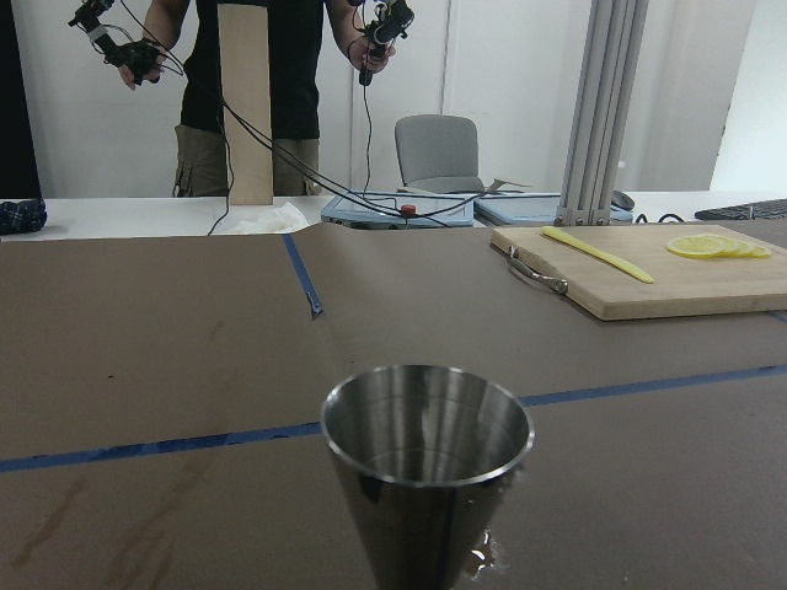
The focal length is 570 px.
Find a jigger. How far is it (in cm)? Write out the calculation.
Location: (427, 441)
Endpoints: (406, 366), (469, 552)
Apparent span = √((469 - 406)² + (552 - 366)²) = 196 px
Physical span ≈ 4.8 cm
Distance = focal length · physical span / apparent span = 570 · 4.8 / 196 = 14.0 cm
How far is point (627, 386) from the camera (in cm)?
38.5
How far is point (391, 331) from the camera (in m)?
0.45
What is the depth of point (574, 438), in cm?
32.6
